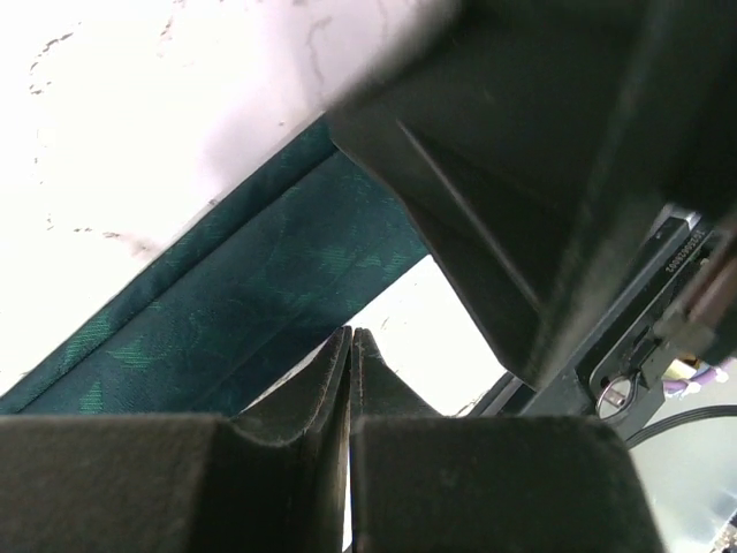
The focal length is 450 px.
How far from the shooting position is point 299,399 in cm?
8.8

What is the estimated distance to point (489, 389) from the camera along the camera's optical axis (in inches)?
8.63

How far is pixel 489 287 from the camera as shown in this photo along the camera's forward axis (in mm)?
81

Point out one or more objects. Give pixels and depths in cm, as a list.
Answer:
- cloth (242, 305): 12.8 cm
- small printed label (679, 264): 26.4 cm
- blurred black housing (554, 173): 5.6 cm

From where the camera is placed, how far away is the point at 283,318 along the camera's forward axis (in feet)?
0.444

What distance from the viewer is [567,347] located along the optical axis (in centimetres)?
6.5

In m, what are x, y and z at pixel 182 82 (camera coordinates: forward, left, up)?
(0.109, 0.046, 0.049)

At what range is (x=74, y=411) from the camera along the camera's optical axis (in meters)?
0.113

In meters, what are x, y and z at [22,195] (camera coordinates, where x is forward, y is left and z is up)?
(0.101, 0.079, 0.020)

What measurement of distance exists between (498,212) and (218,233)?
0.273 feet

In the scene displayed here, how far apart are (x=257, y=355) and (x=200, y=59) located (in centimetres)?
8.1

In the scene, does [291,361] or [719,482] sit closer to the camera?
[291,361]

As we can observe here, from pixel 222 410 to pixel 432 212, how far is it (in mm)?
87

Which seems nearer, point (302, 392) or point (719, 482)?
point (302, 392)

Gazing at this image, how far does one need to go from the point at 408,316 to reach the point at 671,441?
323 mm

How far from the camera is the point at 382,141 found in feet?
0.300

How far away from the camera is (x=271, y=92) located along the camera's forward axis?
0.395 ft

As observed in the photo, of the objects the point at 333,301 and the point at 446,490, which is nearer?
the point at 446,490
